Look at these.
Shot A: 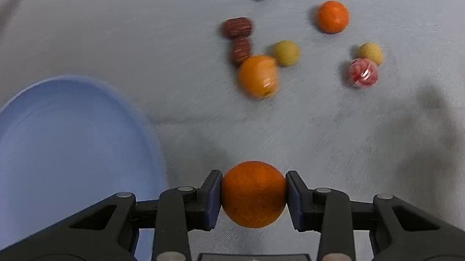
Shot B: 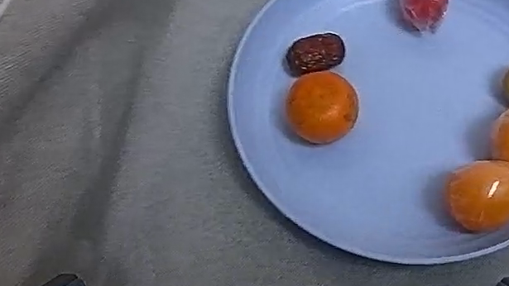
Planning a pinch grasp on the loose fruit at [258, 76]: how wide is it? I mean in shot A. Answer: 3.6 cm
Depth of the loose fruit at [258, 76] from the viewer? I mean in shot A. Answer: 24.3 cm
